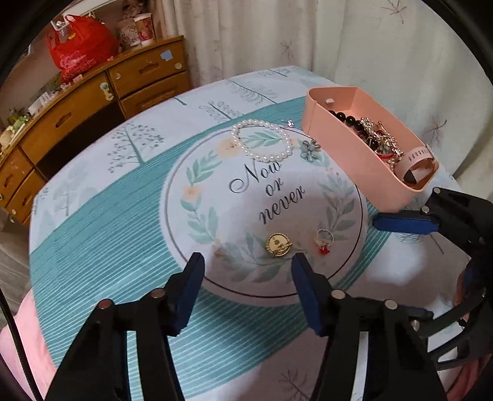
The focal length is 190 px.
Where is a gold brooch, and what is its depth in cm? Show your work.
Position in the image: (279, 244)
Opposite edges: (269, 237), (288, 252)
Size in pixels = √((288 - 269)² + (252 - 237)²) = 24 px
Physical size ≈ 2.0 cm
Depth = focal length × physical size / size in pixels = 190 × 2.0 / 24 = 15.8 cm
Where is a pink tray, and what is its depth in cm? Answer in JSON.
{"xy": [354, 154], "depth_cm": 16.5}
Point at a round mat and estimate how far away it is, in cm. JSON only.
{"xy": [216, 191], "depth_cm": 17.8}
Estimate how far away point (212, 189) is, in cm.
17.9
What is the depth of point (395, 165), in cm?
18.5
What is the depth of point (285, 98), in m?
0.27
